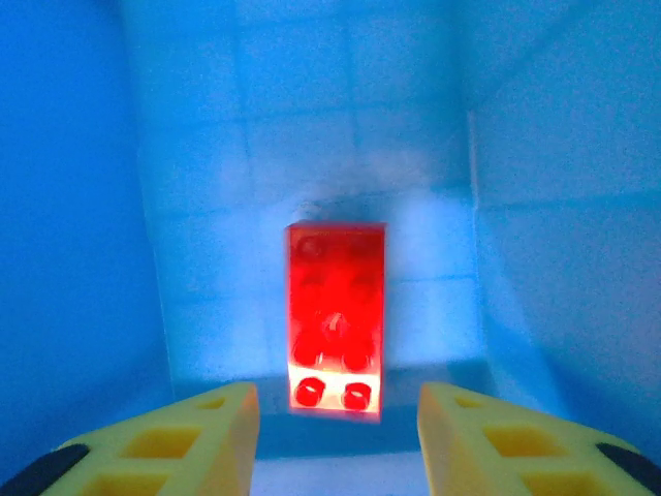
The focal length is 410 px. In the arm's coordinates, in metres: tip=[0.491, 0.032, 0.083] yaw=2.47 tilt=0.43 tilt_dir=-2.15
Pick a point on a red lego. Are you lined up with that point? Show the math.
Red lego: pixel (336, 274)
Where the gripper would land: (342, 352)
Gap right in the image: about -0.003 m
Gap up in the image: about 0.026 m
Image right, in the arm's axes = (cos(yaw), sin(yaw)) = (cos(2.47), sin(2.47)) = (-0.783, 0.622)
Image up, in the arm's axes = (-sin(yaw), cos(yaw)) = (-0.622, -0.783)
Move = gap right * image right + gap up * image up = -0.003 * (-0.783, 0.622) + 0.026 * (-0.622, -0.783) = (-0.014, -0.022) m
Goal = tip + move = (0.491, 0.032) + (-0.014, -0.022) = (0.477, 0.010) m
Length of the move = sqrt((-0.014)^2 + (-0.022)^2) = 0.026 m
Lined up (within 0.02 m)? 0.026 >= 0.02, so no
